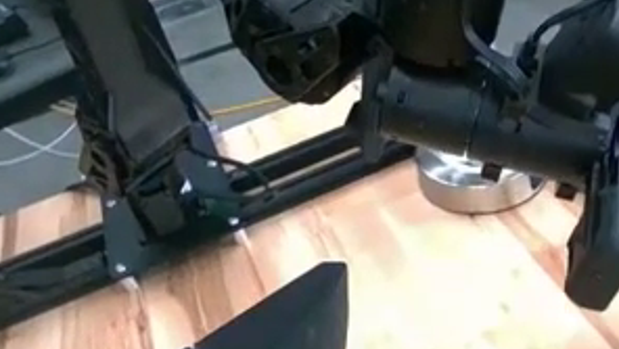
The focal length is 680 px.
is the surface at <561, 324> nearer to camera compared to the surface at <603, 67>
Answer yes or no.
No
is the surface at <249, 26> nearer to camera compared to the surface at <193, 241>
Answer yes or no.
Yes
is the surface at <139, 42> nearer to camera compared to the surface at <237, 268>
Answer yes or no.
Yes
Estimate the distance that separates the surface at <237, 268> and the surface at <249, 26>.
Around 32.5 cm
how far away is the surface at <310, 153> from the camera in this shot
Around 72.3 cm
